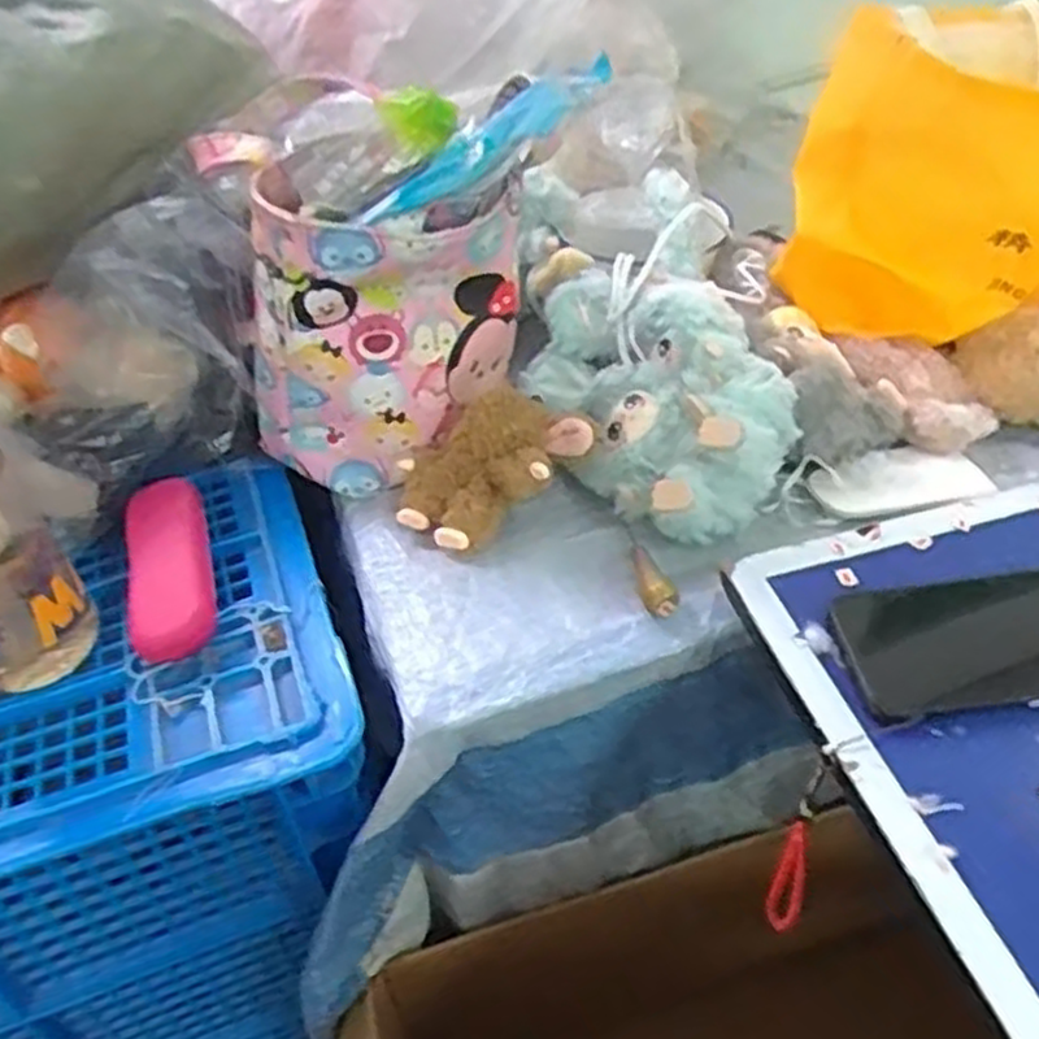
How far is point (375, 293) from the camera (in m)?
0.568
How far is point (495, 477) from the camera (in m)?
0.606
